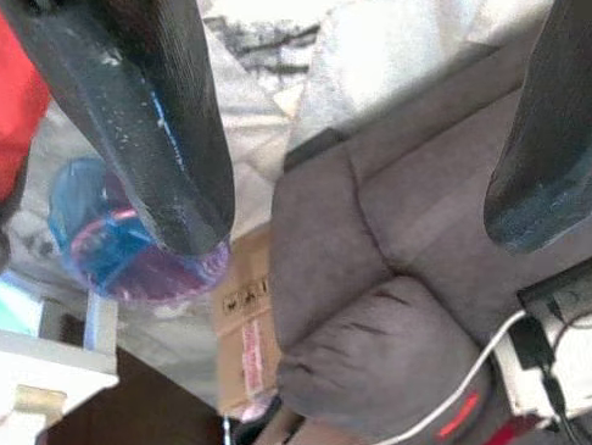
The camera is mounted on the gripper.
Depth estimate for the surface at 9,339, please. Tell me briefly. Answer: Looks like 90.4 centimetres.
The surface at 310,151: less than 70 centimetres from camera? (Y/N) Answer: N.
How far back from the lens is the surface at 570,405? Answer in a sentence. Answer: That's 81.0 centimetres.
Estimate depth: the surface at 278,279. Tell me briefly. Answer: Approximately 86.8 centimetres.
